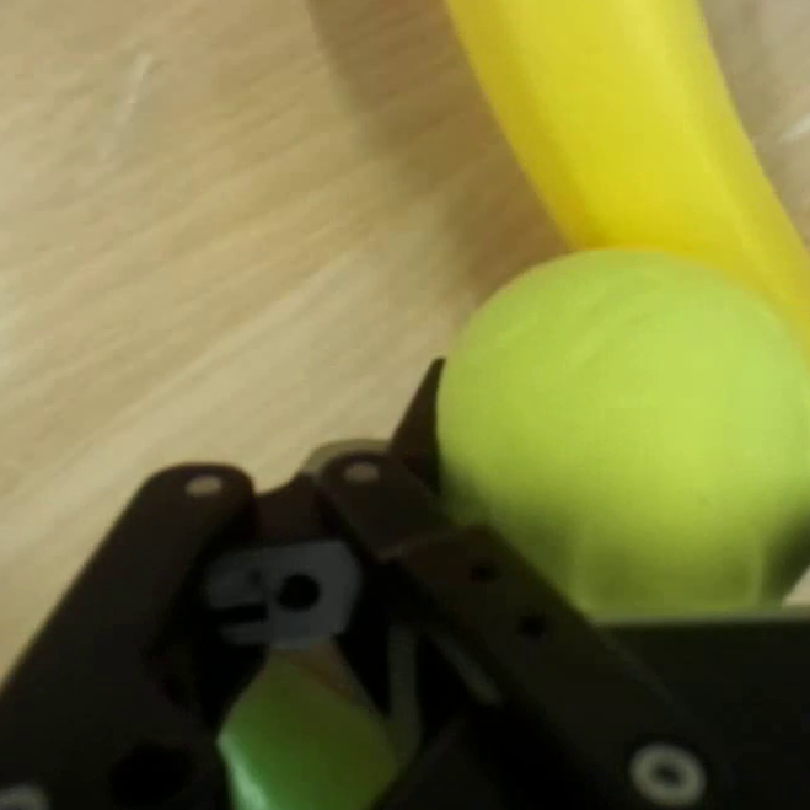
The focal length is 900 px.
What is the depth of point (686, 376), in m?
0.12
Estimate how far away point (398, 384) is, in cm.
18.5
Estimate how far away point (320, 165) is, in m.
0.17
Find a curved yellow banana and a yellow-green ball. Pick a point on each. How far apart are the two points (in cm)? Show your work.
Curved yellow banana: at (573, 5), depth ≈ 12.9 cm
Yellow-green ball: at (639, 423), depth ≈ 12.2 cm
Gap in the image plane ≈ 6.0 cm
Depth gap = 12.9 − 12.2 = 0.7 cm
Total distance = √(gap in the image plane² + depth gap²) = √(6.0² + 0.7²) = 6.0 cm
